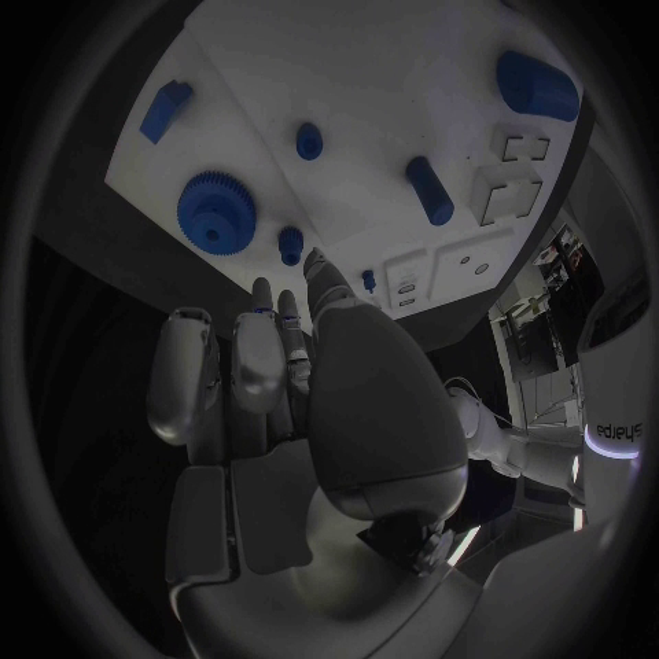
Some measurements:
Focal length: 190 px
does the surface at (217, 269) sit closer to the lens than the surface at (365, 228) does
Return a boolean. false
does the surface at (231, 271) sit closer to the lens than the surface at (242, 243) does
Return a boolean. false
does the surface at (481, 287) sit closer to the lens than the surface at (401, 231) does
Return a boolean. false
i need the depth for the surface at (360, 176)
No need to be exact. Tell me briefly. The surface at (360, 176) is at a depth of 102 mm.
